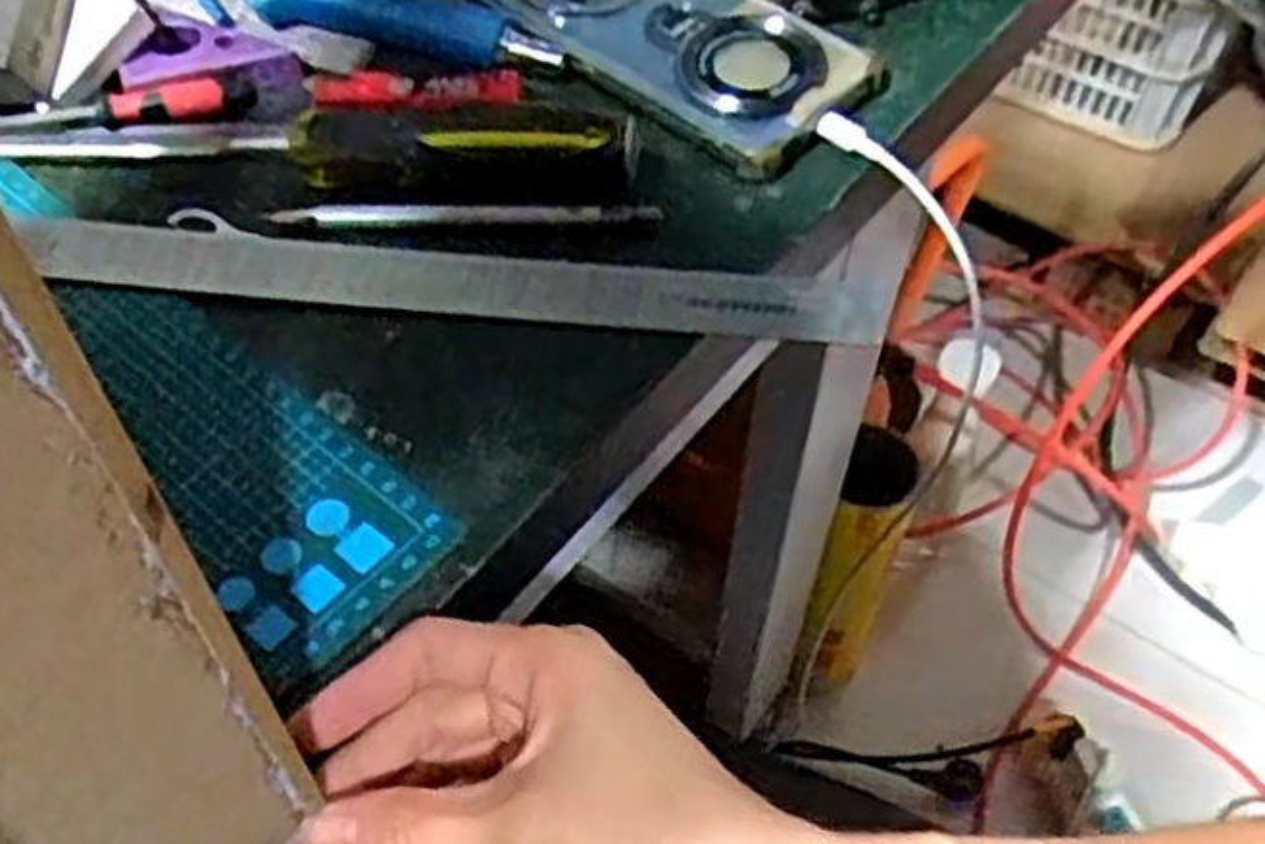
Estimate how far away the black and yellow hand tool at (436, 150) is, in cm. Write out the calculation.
Edges: (287, 156), (625, 145)
Real size across the line of sight ≈ 12.5 cm
Apparent size = √((625 - 287)² + (156 - 145)²) = 338 px
Focal length ≈ 1220 px
Depth = focal length × real size / apparent size = 1220 × 12.5 / 338 = 45.1 cm
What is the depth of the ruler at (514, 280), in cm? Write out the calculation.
Edges: (42, 275), (898, 291)
Real size across the line of sight ≈ 30.5 cm
Apparent size = √((898 - 42)² + (291 - 275)²) = 856 px
Depth = focal length × real size / apparent size = 1220 × 30.5 / 856 = 43.5 cm
